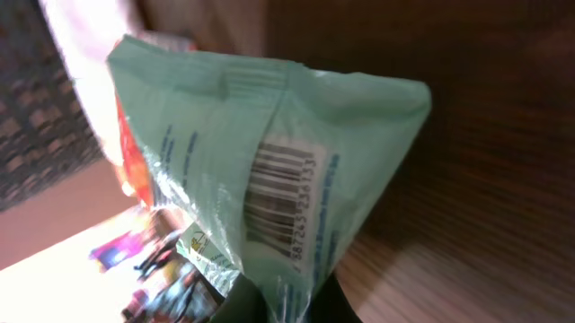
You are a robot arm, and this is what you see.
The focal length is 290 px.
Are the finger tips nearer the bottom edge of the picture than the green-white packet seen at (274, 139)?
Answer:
Yes
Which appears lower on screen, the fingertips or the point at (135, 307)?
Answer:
The point at (135, 307)
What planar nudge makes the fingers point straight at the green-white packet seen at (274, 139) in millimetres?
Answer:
Left: 2 millimeters, then up: 48 millimeters
